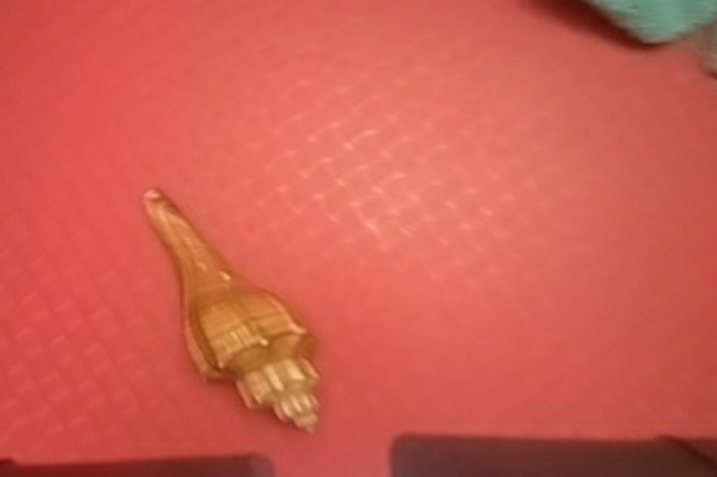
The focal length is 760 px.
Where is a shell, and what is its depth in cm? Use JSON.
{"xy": [243, 336], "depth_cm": 21.2}
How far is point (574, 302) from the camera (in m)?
0.239
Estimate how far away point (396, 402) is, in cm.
23.8
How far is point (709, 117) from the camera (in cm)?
24.1
